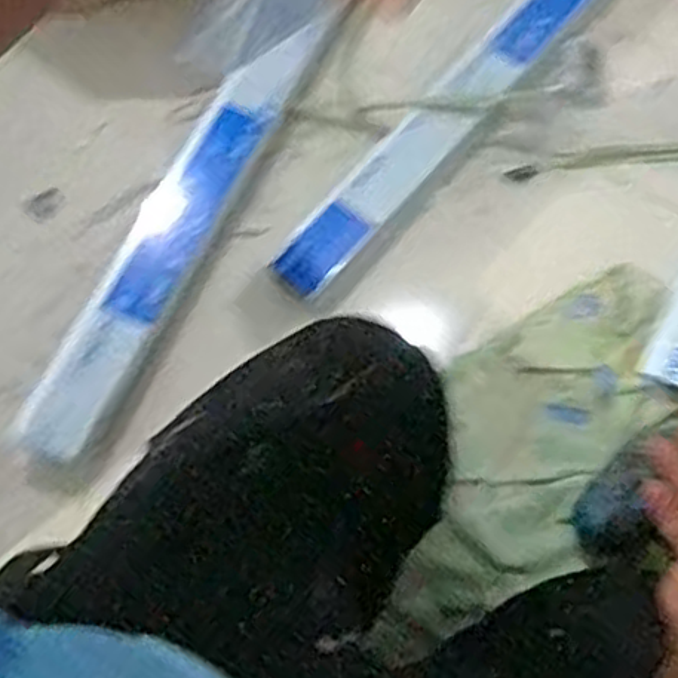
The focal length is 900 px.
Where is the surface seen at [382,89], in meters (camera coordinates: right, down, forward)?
(0.049, -0.288, 1.014)

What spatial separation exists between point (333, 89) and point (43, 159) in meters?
0.319

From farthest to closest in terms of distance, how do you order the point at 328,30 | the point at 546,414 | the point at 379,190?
the point at 328,30 > the point at 379,190 > the point at 546,414

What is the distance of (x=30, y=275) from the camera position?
940mm

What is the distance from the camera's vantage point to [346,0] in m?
0.965

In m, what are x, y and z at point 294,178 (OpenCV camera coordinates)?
(-0.045, -0.166, 0.923)

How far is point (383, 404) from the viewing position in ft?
2.198

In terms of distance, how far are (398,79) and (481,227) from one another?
0.809 feet

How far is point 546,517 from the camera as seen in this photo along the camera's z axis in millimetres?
748

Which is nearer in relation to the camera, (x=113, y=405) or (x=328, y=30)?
(x=113, y=405)

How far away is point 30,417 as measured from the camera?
2.612 feet

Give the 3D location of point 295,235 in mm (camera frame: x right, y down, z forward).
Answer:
(-41, -101, 868)

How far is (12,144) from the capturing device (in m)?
0.992

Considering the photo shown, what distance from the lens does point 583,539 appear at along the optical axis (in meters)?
0.723

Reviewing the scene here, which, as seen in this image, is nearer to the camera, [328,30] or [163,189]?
[163,189]

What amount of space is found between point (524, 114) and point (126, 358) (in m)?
0.457

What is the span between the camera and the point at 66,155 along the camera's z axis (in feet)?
3.215

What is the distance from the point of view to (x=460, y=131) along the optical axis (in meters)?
0.894

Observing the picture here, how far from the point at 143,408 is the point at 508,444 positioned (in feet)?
1.064

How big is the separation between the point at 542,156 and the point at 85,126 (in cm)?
49.5

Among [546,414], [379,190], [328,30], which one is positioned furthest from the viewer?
[328,30]

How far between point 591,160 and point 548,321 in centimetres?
19.5
